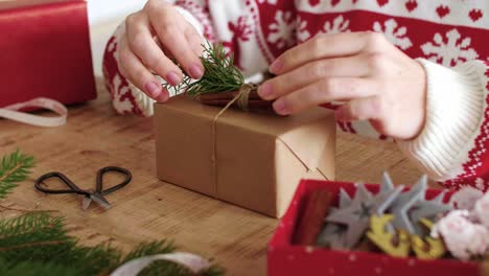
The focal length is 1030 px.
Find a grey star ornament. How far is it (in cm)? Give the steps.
Position in the image: (362, 212)
Edge pixels: (345, 236), (401, 187)
Span in the image = sqrt((401 - 345)**2 + (236 - 187)**2) = 74 px
Real span ~ 5.5 cm
Distance = focal length * real span / span in the image = 1030 * 5.5 / 74 = 76.6 cm
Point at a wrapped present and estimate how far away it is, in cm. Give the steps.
Position in the image: (241, 153)
Edge pixels: (156, 142), (333, 161)
Span in the image = sqrt((333 - 156)**2 + (161 - 142)**2) = 178 px
Real span ~ 16.1 cm
Distance = focal length * real span / span in the image = 1030 * 16.1 / 178 = 93.2 cm
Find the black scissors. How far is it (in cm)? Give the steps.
Position in the image: (87, 193)
Edge pixels: (35, 186), (130, 181)
Span in the image = sqrt((130 - 35)**2 + (186 - 181)**2) = 95 px
Real span ~ 8.7 cm
Distance = focal length * real span / span in the image = 1030 * 8.7 / 95 = 94.3 cm
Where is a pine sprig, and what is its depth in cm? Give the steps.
Position in the image: (212, 74)
Edge pixels: (170, 92), (233, 64)
Span in the image = sqrt((233 - 170)**2 + (92 - 64)**2) = 69 px
Real span ~ 6.5 cm
Distance = focal length * real span / span in the image = 1030 * 6.5 / 69 = 97.0 cm
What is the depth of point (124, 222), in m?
0.909
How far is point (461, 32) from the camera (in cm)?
121.7
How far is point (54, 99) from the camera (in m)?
1.202
